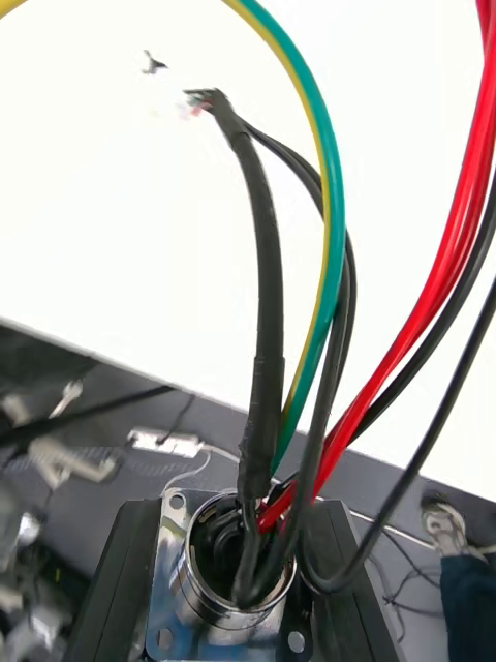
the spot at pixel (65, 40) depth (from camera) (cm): 24.5
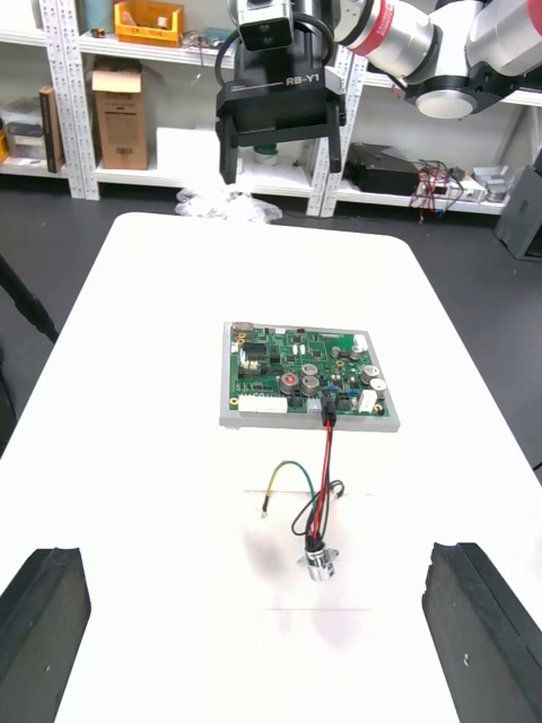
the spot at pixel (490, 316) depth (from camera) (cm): 223.4
